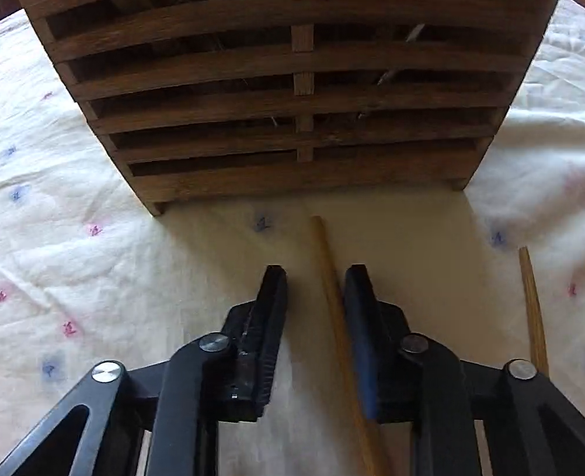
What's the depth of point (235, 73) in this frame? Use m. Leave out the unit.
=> 0.087
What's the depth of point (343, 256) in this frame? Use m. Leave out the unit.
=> 0.134
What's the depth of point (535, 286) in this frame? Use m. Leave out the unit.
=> 0.122
